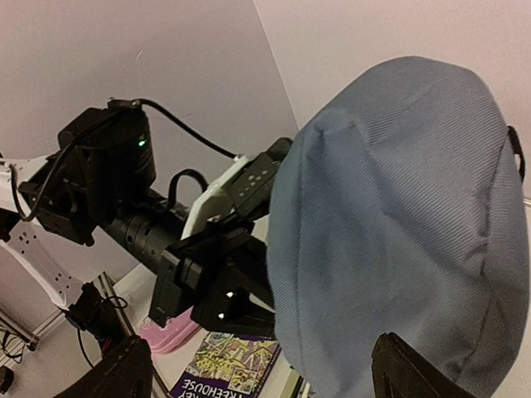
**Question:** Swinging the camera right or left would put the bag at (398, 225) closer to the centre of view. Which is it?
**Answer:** right

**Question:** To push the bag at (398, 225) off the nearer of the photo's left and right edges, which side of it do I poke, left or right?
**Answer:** left

